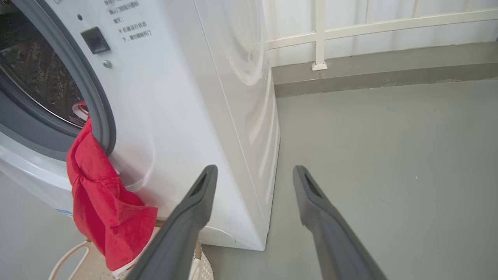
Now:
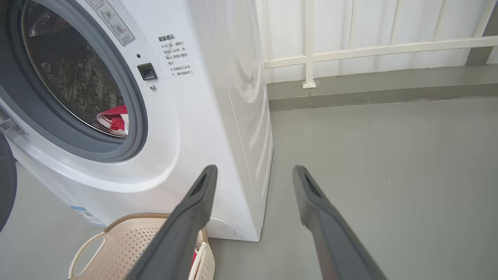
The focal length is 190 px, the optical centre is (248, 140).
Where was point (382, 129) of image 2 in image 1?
[405, 115]
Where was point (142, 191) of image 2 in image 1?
hidden
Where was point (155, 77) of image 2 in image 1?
[107, 49]
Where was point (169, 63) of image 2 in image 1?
[116, 20]
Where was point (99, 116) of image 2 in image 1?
[75, 108]
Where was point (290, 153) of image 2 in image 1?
[298, 144]
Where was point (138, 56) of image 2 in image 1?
[80, 17]
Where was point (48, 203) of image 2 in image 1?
[42, 202]
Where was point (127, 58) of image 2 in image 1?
[67, 25]
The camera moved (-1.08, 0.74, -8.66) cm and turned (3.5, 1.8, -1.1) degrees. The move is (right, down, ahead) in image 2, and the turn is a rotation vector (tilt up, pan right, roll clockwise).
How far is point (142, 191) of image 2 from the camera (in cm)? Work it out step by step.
Match in image 1: hidden, so can't triangulate
Depth ~ 43.6 cm
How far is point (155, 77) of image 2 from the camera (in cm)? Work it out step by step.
Match in image 1: (107, 49)
Lens distortion: small
With the camera's turn undone = (107, 49) rotated by (-3.5, -1.8, 1.1) degrees = (103, 58)
Disparity in x = 103 - 155 = -52 px
Pixels from centre = 103 - 248 = -145 px
Depth = (focal length * move right - pixels from centre * move ahead) / disparity = (190 * (-1.08) - (-145) * (-8.66)) / (-52) = (-205.2 - 1255.7) / (-52) = -1460.9 / (-52) = 28.1 cm
